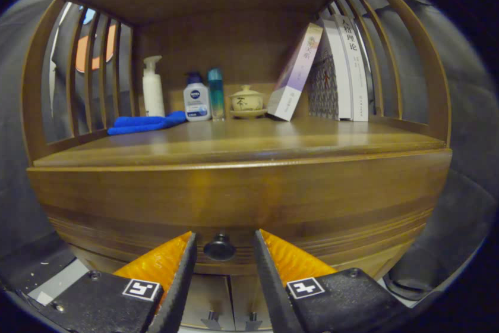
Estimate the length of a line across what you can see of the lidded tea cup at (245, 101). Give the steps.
Physical span ≈ 7.1 cm
Opposite edges: (230, 102), (263, 101)
Apparent span = √((263 − 230)² + (102 − 101)²) = 33 px
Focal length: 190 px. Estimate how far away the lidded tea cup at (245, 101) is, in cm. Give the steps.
Distance from the camera = focal length × physical span ÷ apparent span = 190 × 7.1 ÷ 33 = 40.9 cm
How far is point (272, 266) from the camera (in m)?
0.087
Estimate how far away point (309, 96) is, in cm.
42.0
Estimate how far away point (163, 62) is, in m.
0.436
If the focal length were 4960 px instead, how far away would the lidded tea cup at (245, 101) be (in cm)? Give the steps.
Distance from the camera = focal length × physical span ÷ apparent span = 4960 × 7.1 ÷ 33 = 1067.2 cm
